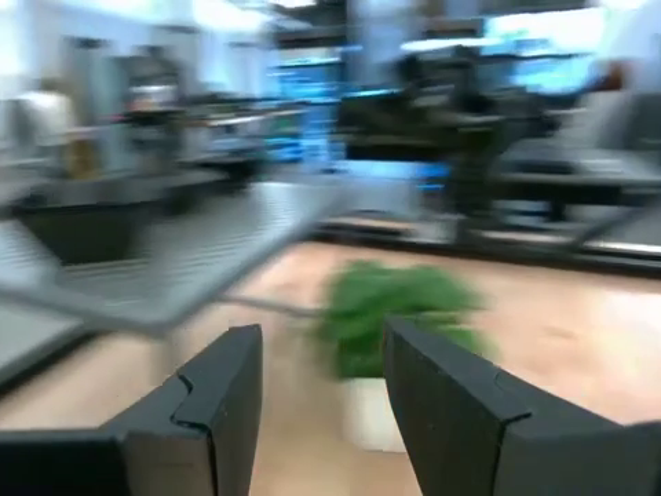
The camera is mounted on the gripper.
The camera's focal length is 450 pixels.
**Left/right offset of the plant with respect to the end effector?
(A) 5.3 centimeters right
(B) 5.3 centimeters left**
A

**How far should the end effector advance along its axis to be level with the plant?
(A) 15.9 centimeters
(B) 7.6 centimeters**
A

